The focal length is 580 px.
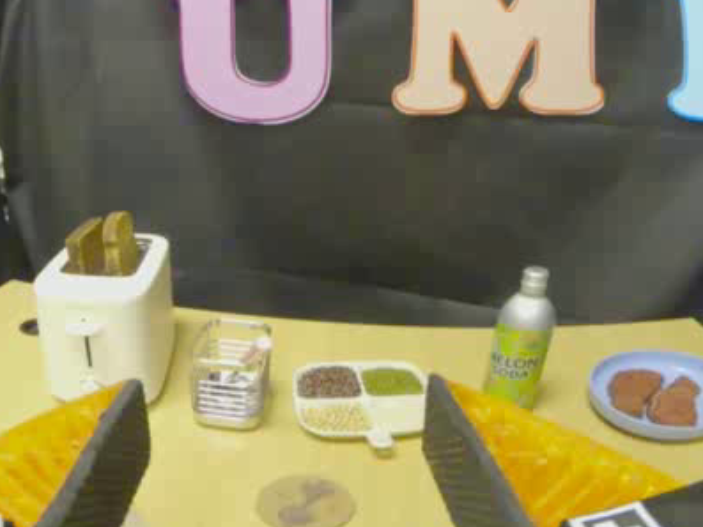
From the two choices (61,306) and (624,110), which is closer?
(61,306)

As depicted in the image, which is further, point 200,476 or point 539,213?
point 539,213

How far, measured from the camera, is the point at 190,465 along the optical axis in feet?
1.665

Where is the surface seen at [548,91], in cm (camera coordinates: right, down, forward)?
(31.9, -30.2, 84.9)

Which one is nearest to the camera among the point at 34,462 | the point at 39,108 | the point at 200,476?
the point at 34,462

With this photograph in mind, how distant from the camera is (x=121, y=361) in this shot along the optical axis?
20.97 inches

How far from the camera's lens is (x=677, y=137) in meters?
0.861

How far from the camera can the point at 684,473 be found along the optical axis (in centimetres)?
48.4

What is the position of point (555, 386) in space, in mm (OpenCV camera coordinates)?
(252, 184, 683)

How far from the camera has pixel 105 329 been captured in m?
0.514

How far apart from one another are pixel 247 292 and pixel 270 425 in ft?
1.454

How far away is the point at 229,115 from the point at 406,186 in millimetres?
315

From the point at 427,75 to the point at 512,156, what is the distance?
0.202m

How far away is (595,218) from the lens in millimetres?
915

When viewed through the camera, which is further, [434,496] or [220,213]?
[220,213]

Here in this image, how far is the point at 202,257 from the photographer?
974mm

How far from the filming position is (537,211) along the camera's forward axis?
36.09 inches

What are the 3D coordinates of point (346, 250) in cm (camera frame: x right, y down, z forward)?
(-0.8, -2.4, 95.7)

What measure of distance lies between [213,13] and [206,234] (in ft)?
1.394

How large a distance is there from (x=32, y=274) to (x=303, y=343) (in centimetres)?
56.0

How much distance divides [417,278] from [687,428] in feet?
1.767

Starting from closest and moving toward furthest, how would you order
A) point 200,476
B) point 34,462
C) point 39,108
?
1. point 34,462
2. point 200,476
3. point 39,108

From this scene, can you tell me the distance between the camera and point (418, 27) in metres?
0.825
